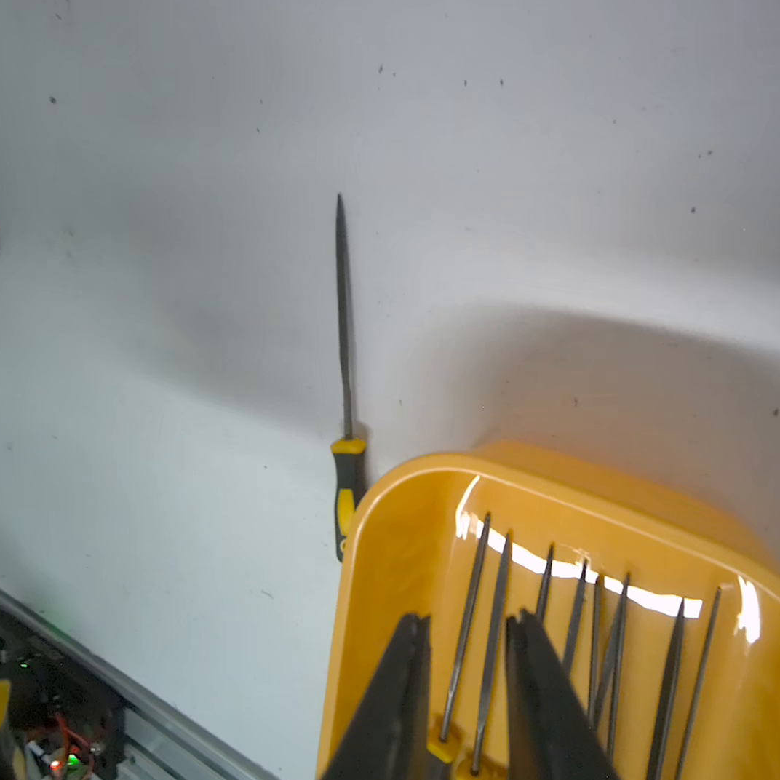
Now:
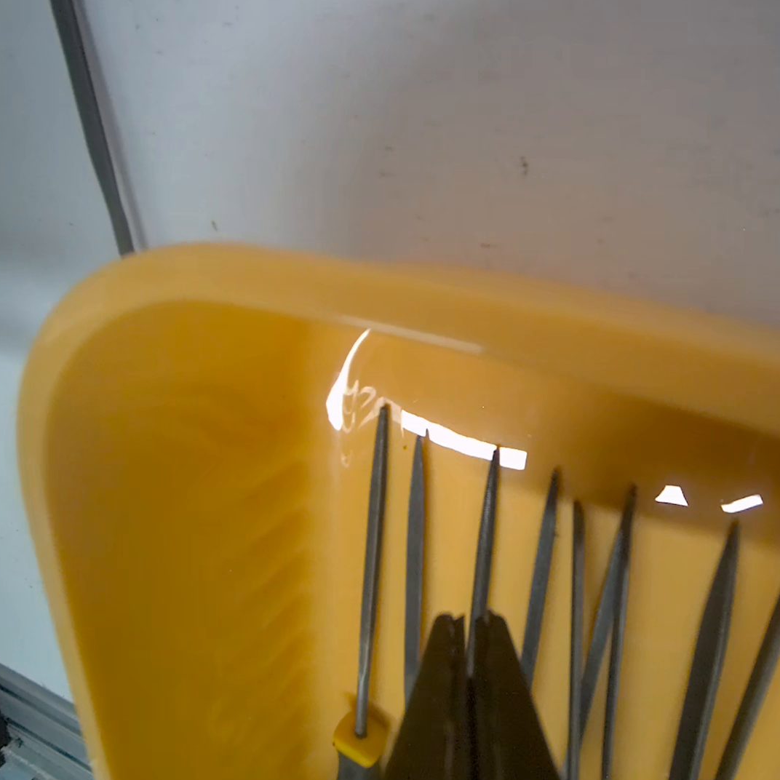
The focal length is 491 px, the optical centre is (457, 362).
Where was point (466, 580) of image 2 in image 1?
hidden
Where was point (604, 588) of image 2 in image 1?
[610, 636]
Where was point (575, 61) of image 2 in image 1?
[602, 362]
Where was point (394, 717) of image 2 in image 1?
[467, 731]
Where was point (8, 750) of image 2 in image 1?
[122, 766]
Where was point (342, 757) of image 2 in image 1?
[428, 757]
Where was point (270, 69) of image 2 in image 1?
[448, 336]
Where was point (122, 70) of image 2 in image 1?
[364, 320]
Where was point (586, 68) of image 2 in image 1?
[607, 366]
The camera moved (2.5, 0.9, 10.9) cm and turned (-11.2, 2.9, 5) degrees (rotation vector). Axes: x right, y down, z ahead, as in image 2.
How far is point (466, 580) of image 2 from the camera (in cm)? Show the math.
Same point in image 1: hidden, so can't triangulate
Depth: about 13.7 cm
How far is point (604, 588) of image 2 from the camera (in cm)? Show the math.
Same point in image 1: (610, 636)
Lens distortion: small, but non-square pixels can throw off triangulation
Depth: about 12.0 cm
